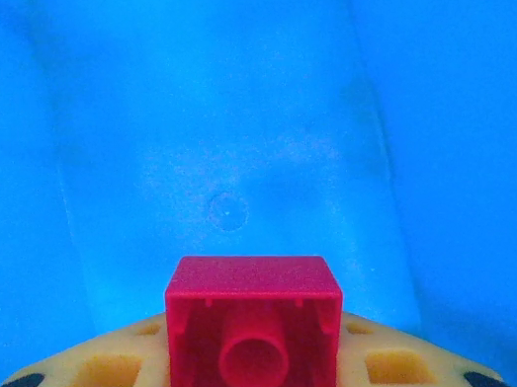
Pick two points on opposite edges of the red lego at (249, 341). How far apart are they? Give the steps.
Actual size ≈ 3.0 cm
Endpoints: (169, 341), (337, 341)
Size in the image = 337 - 169 = 168 px
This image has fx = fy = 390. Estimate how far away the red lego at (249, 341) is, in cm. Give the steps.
Depth = focal length · actual size / size in the image = 390 · 3.0 / 168 = 7.0 cm
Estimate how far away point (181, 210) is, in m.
0.153
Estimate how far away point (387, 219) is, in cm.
14.6
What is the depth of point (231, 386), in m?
0.065
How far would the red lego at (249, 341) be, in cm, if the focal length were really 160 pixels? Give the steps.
Depth = focal length · actual size / size in the image = 160 · 3.0 / 168 = 2.9 cm
